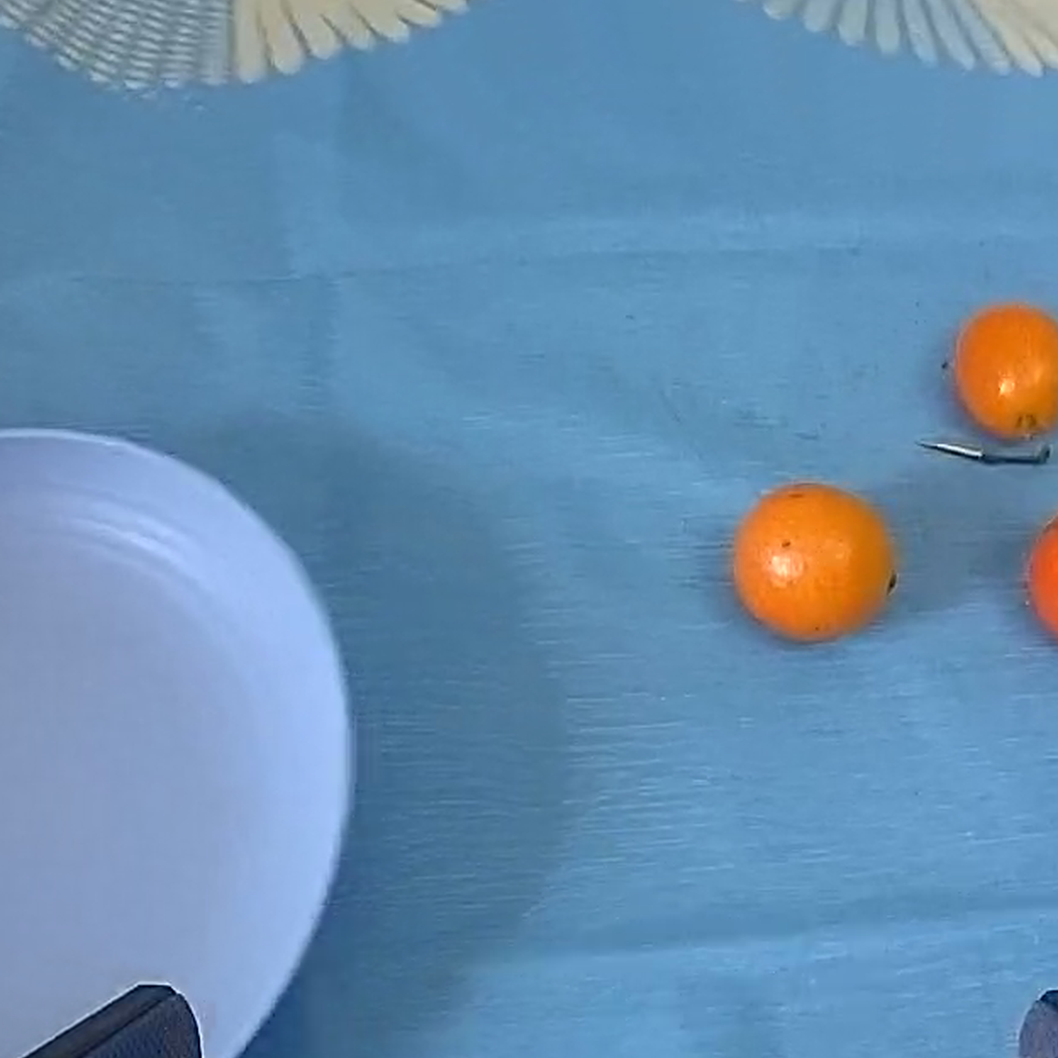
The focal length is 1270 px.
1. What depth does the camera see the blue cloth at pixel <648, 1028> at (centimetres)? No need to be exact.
Estimated at 26 centimetres.
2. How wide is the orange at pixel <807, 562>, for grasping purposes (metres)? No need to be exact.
About 0.04 metres across.
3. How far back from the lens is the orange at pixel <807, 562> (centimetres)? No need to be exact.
Roughly 29 centimetres.
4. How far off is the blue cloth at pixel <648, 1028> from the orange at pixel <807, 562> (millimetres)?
Straight line: 111 millimetres.
